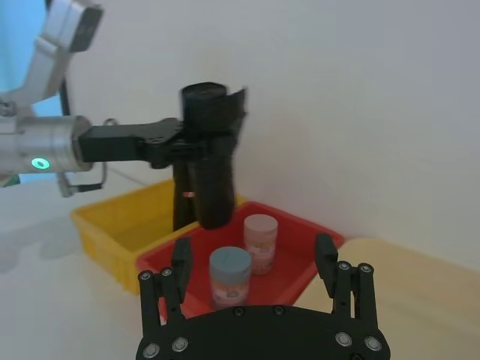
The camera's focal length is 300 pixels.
**Edge to edge, how wide is the pink-lidded jar at <260, 228> (mm)? Spell it out.**
forty-four millimetres

